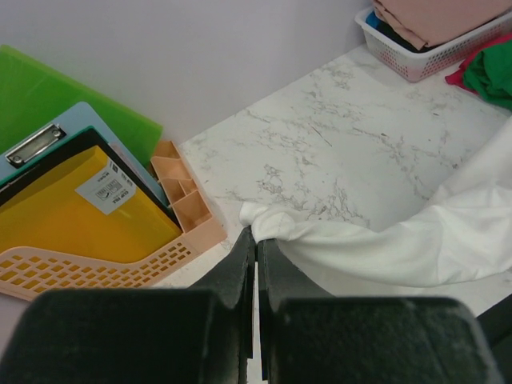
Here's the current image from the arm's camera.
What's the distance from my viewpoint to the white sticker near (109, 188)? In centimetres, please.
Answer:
45 cm.
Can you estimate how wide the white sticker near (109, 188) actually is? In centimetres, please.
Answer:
6 cm.
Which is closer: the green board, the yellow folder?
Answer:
The yellow folder.
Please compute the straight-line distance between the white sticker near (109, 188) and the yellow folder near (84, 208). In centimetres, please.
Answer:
4 cm.
